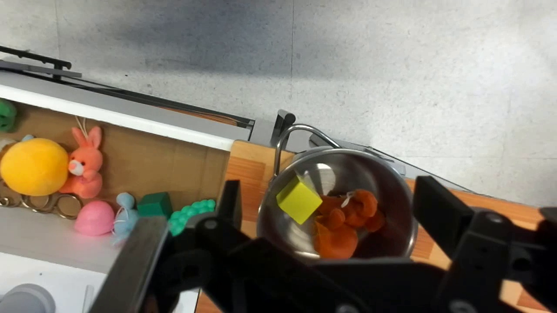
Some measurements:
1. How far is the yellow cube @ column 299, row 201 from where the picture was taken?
11.6 in
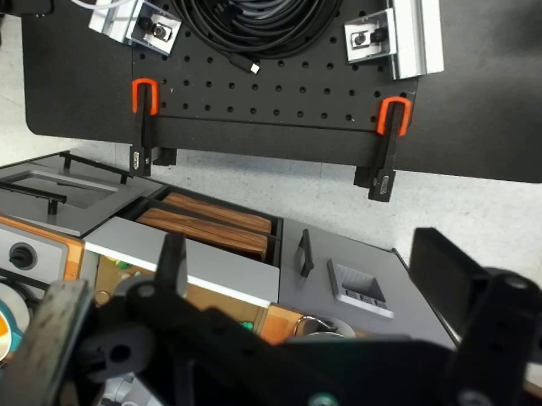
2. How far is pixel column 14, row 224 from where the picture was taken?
28.1 in
